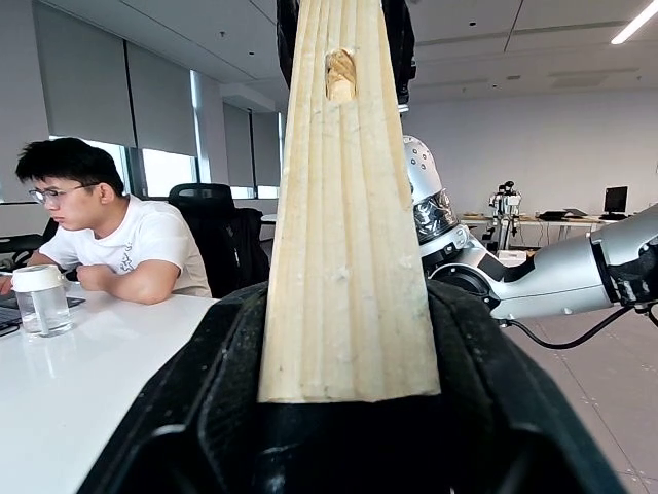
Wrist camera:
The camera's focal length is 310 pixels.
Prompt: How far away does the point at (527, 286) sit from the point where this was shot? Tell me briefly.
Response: Approximately 29.5 centimeters.

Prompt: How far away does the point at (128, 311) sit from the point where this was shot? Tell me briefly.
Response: Approximately 82.5 centimeters.

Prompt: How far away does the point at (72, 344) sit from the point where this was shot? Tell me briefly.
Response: Approximately 65.4 centimeters.

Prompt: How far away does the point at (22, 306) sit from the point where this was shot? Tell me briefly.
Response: Approximately 65.3 centimeters.

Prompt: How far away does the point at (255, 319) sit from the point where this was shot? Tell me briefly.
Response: Approximately 7.0 centimeters.

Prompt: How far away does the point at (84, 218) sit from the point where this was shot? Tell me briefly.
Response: Approximately 84.4 centimeters.

